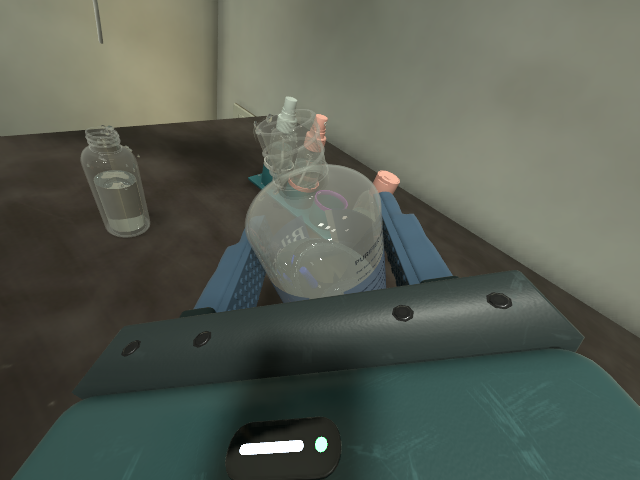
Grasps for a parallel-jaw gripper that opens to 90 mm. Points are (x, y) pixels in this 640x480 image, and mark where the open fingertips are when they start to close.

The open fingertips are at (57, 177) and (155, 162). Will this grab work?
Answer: Yes

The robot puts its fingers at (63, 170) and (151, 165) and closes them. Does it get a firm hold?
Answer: Yes

